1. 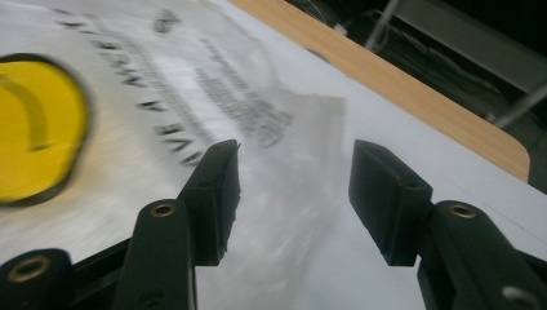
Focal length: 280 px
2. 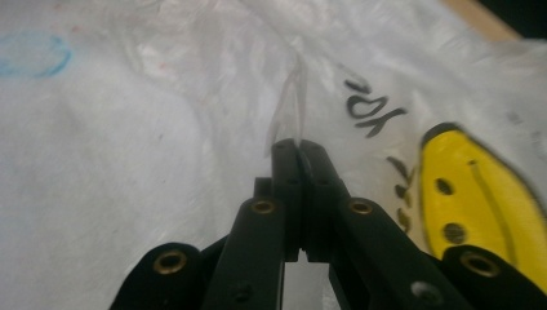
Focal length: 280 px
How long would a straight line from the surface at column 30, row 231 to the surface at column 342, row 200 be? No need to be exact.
I get 15cm.
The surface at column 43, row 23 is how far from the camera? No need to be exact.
Looks like 20cm.
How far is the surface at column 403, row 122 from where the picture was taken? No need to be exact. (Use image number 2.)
It's about 21cm away.
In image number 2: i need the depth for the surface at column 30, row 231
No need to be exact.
14cm or so.
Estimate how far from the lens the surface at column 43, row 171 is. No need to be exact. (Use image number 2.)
That's 15cm.
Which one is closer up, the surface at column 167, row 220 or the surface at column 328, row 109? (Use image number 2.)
That would be the surface at column 167, row 220.
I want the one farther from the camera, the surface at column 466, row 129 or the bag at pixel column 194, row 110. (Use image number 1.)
The surface at column 466, row 129 is the more distant one.
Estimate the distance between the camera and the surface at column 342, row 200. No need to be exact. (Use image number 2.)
Around 7cm.
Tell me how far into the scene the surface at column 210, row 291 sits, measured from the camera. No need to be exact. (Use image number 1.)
Roughly 15cm.
